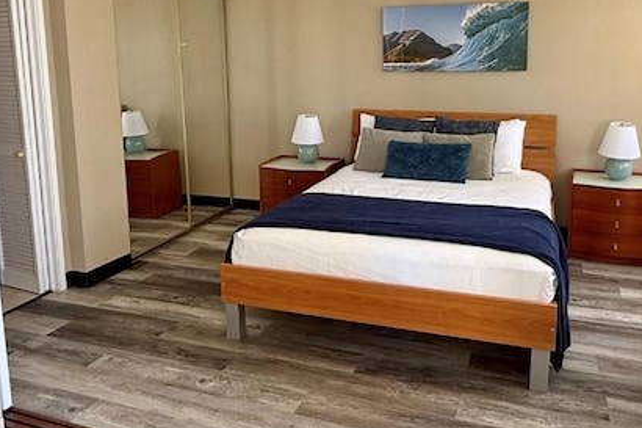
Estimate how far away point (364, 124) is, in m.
4.660
